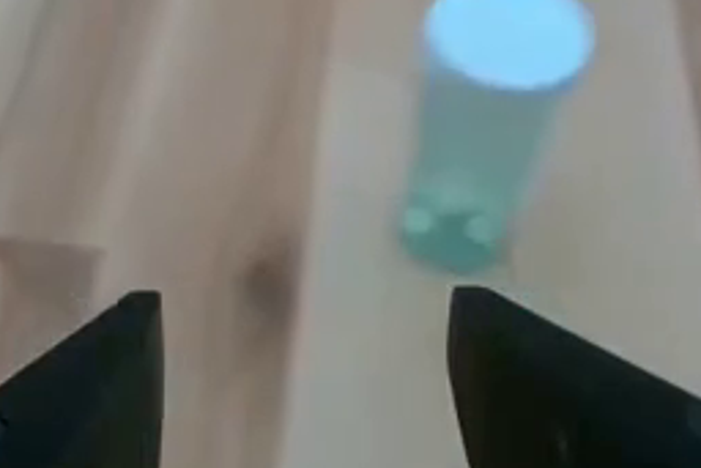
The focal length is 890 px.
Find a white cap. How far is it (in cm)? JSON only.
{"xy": [510, 26], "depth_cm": 15.5}
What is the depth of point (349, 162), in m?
0.210
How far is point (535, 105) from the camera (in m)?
0.152
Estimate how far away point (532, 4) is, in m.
0.157
